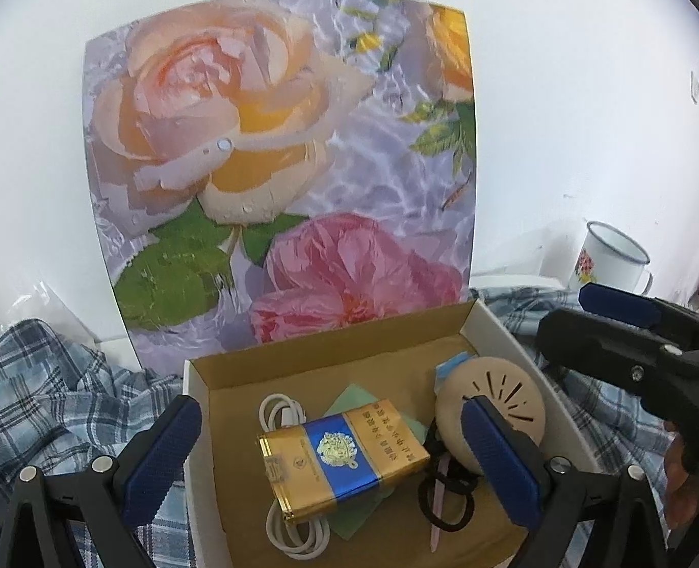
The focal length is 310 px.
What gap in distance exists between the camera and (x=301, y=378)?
232mm

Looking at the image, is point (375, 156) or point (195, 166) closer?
point (195, 166)

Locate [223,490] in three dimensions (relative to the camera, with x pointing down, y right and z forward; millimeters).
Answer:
(132, -80, 157)

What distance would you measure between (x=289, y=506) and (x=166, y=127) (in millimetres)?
238

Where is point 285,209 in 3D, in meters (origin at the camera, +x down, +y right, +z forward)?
(-0.051, -0.043, 0.207)

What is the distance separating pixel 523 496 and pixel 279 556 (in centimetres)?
15.1

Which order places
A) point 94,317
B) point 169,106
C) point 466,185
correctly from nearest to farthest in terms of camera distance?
point 169,106 < point 466,185 < point 94,317

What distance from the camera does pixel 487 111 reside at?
26.7 cm

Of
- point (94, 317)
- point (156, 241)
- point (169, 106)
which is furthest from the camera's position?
point (94, 317)

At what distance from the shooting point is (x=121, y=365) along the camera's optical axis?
0.248 meters

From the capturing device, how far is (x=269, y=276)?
222 millimetres

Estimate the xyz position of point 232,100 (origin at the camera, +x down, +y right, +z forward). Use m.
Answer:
(-0.122, -0.074, 0.170)

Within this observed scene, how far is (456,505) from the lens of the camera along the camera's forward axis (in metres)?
0.156

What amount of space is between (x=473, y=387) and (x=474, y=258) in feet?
0.745

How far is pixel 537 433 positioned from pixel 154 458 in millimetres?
207

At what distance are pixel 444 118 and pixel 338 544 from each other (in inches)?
11.71

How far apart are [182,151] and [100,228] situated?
8.6 cm

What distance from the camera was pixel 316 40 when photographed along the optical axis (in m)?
0.166

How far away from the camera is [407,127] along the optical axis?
0.204m

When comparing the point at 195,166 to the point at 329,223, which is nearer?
the point at 195,166

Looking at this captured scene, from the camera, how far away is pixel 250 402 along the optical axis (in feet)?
0.695

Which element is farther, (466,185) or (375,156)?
(466,185)

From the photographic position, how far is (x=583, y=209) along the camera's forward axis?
0.387 m
